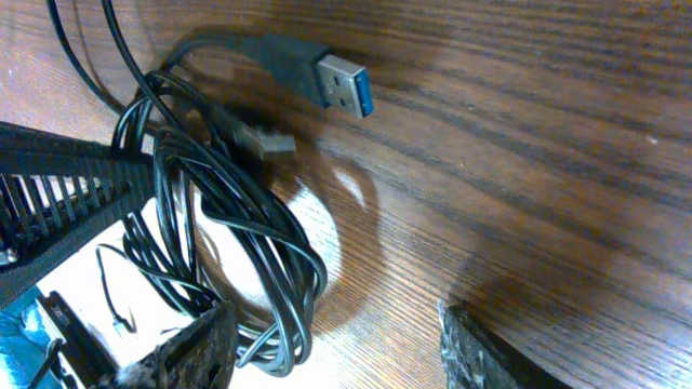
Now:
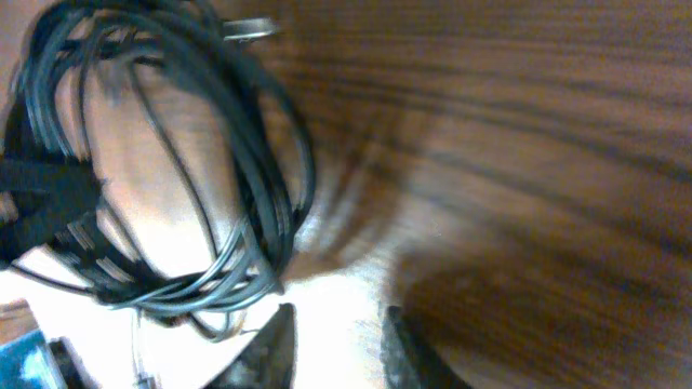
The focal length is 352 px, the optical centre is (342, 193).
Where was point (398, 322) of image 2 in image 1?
on the gripper
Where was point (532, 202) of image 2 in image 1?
[423, 168]
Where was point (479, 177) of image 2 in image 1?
[385, 147]
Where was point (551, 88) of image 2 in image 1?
[434, 74]
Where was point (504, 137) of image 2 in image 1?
[402, 114]
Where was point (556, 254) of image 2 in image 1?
[440, 208]
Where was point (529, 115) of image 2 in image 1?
[418, 96]
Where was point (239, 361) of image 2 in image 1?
on the gripper
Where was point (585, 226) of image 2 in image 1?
[459, 186]
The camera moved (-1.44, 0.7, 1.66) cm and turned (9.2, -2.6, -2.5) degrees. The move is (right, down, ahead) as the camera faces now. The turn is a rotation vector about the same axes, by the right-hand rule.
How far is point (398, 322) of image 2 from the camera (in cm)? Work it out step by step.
In image 1: it moves with the camera, so can't triangulate
Depth ≈ 8.0 cm
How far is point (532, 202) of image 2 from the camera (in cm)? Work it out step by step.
In image 1: (423, 168)
Lens distortion: small
With the camera's turn undone = (423, 168) rotated by (-9.2, 2.6, 2.5) degrees = (440, 229)
Shift in x = 440 - 532 = -92 px
Pixels from centre = 440 - 342 = 98 px
Depth = (focal length × move right - pixels from centre × move ahead) / shift = (352 × (-1.44) - 98 × 1.66) / (-92) = (-506.88 - 162.68) / (-92) = -669.56 / (-92) = 7.3 cm
